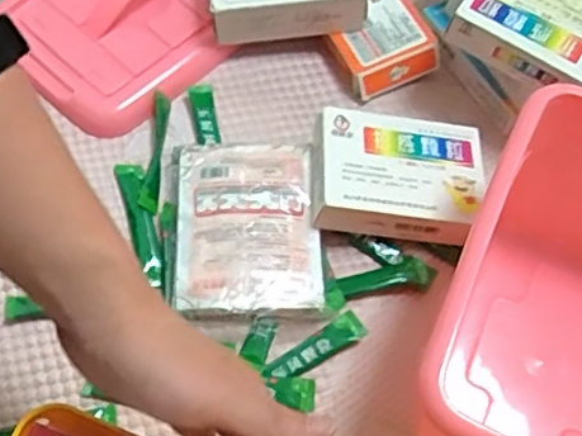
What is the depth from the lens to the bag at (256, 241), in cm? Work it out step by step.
Edges: (247, 144), (247, 318)
Physical size across the line of sight ≈ 14.3 cm
Size in the image = 318 − 144 = 174 px
Focal length ≈ 750 px
Distance = focal length × physical size ÷ size in the image = 750 × 14.3 ÷ 174 = 61.6 cm
